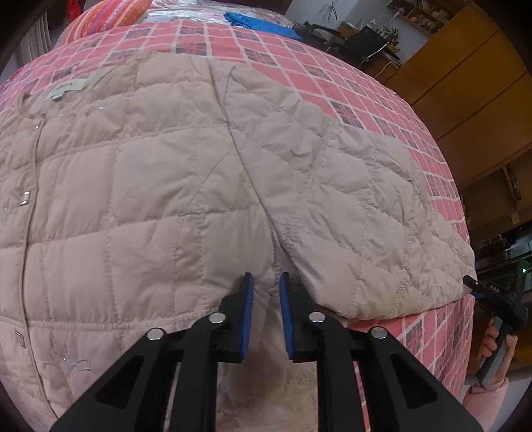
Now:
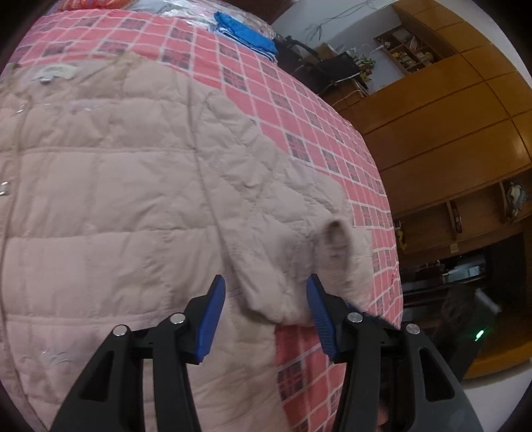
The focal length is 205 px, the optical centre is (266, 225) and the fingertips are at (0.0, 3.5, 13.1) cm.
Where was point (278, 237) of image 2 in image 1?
[342, 210]
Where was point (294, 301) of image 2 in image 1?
[371, 288]
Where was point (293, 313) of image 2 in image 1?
[371, 304]
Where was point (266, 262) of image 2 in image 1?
[330, 242]
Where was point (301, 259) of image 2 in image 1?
[374, 235]
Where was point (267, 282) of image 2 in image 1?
[334, 267]
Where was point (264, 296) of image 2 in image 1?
[330, 286]
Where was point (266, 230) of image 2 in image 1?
[326, 202]
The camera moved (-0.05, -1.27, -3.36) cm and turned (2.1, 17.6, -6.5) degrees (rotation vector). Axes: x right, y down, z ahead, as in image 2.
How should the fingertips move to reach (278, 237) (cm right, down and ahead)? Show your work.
Same point in image 1: (342, 210)
Lens distortion: small
Without the rotation = (342, 210) rotated by (-2.1, -17.6, 6.5) degrees = (277, 223)
Parallax in y = 223 − 237 = -14 px
Pixels from centre = 223 − 225 = -2 px
Depth = (focal length × move down − pixels from centre × move ahead) / parallax = (205 × (-1.27) − (-2) × (-3.36)) / (-14) = (-260.35 − 6.72) / (-14) = -267.07 / (-14) = 19.1 cm
Right of the camera = (x − centre x) × depth / focal length = (278 − 266) × 19.1 / 205 = 1.1 cm
Down from the camera = (y − centre y) × depth / focal length = (237 − 225) × 19.1 / 205 = 1.1 cm
Offset = (right, down, depth) − fingertips = (1.1, 1.1, 19.1) − (0.0, 3.5, 13.1) = (1.1, -2.4, 6.0) cm
Is that point where the fingertips would close? no
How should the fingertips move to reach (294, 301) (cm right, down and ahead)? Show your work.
Same point in image 1: (371, 288)
Lens distortion: too large to triangulate
Depth by eye ≈ 18.1 cm
Right of the camera ≈ 2.6 cm
Down from the camera ≈ 7.1 cm
Offset = (right, down, depth) − fingertips = (2.6, 7.1, 18.1) − (0.0, 3.5, 13.1) = (2.6, 3.6, 5.0) cm
Is that point where the fingertips would close? no
